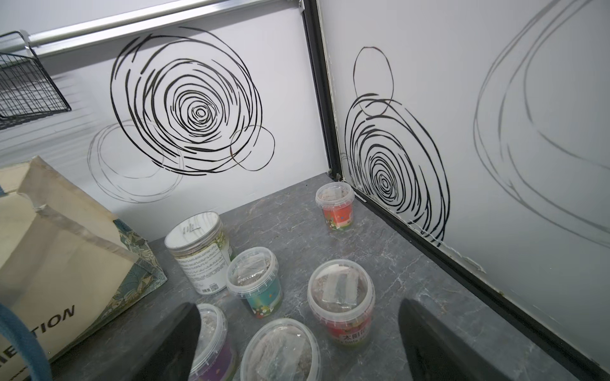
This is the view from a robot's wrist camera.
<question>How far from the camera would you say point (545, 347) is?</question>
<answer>19.6 centimeters</answer>
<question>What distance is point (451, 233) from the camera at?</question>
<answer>32.5 centimeters</answer>
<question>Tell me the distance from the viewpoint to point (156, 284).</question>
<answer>39.7 centimeters</answer>
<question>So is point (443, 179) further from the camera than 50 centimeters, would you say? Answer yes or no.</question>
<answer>no</answer>
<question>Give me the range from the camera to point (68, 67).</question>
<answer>41.7 centimeters</answer>
